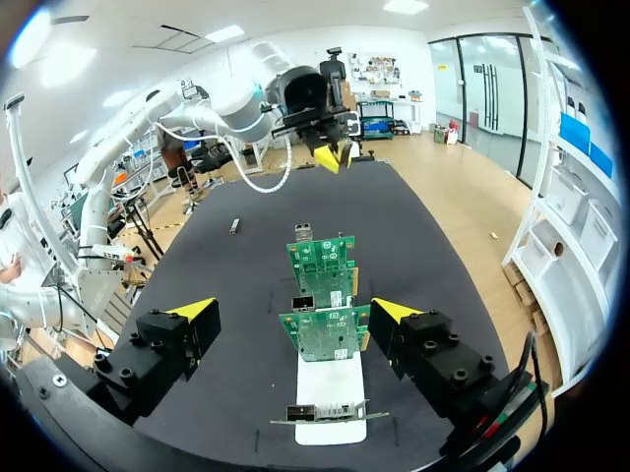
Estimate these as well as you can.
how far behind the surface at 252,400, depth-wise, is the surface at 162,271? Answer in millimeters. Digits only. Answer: 229
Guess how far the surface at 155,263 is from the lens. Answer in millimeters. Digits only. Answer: 1690
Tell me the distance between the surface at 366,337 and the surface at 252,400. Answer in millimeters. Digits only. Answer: 171
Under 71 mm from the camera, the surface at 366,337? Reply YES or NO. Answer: NO.
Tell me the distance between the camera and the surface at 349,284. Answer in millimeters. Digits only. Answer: 235
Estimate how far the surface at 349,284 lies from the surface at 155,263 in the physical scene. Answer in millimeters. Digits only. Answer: 2131
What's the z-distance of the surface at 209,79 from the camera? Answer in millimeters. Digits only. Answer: 2872
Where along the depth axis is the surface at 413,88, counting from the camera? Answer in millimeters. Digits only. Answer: 2993
